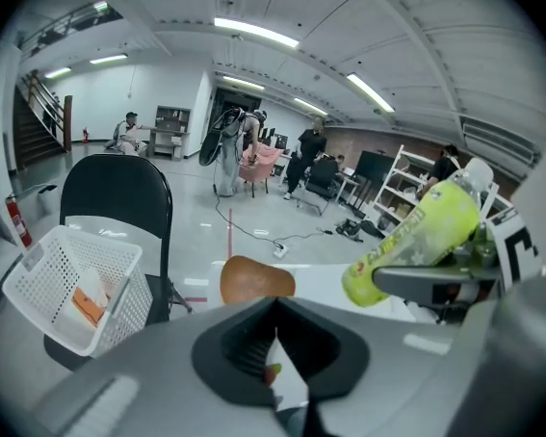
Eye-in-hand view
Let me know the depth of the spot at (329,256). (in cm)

about 155.4 centimetres

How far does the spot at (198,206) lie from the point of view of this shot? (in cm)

about 163.9 centimetres

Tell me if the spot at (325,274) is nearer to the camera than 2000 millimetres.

yes

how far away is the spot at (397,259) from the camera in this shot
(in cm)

about 12.1 centimetres

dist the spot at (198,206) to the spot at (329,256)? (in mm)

about 1648 millimetres

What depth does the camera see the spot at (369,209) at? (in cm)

about 334.7 centimetres

